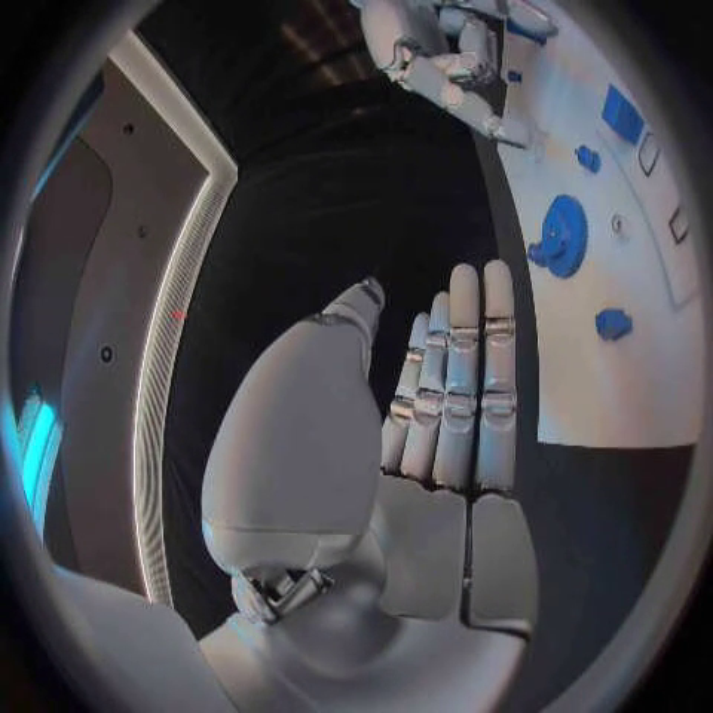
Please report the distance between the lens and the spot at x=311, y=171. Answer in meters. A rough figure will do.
0.84 m.
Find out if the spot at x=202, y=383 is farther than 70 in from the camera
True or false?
False.
